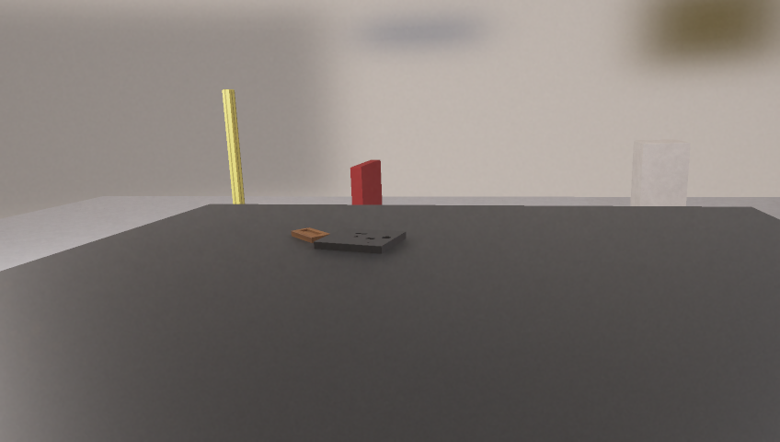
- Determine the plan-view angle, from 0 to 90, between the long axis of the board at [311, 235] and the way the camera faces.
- 37°
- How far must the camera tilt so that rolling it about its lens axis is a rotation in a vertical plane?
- 12°
